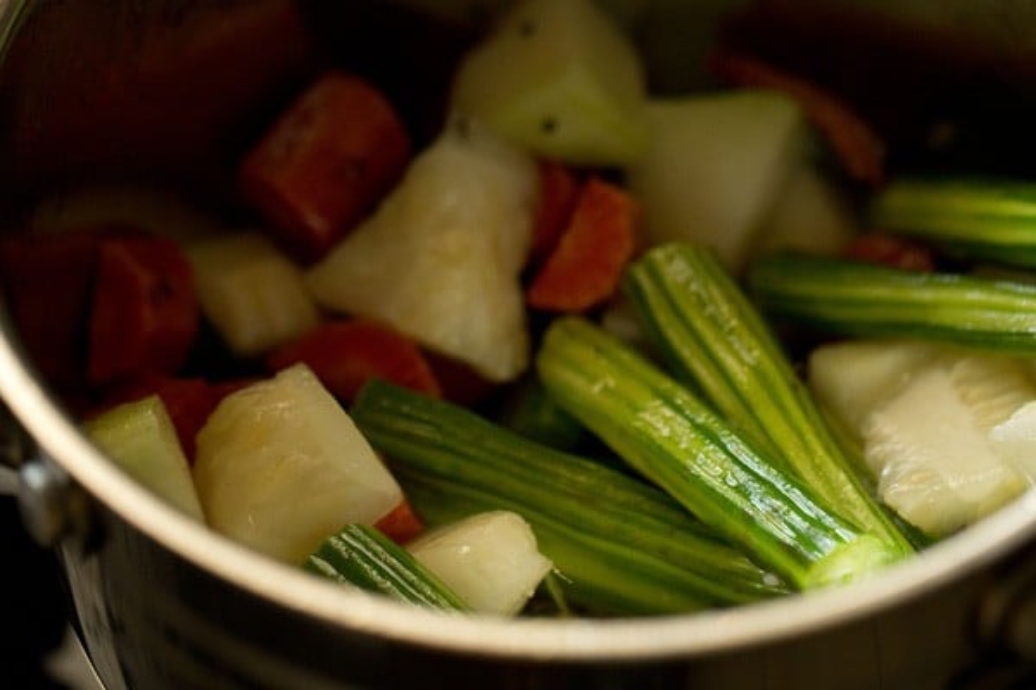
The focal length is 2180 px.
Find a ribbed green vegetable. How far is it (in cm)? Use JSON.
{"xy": [562, 509], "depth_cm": 38.0}
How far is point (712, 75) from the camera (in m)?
0.469
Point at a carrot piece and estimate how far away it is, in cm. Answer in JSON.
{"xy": [325, 163], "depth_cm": 43.7}
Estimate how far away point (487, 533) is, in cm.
36.0
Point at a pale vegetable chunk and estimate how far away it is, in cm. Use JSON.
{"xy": [444, 254], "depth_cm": 42.2}
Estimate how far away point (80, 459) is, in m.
0.320
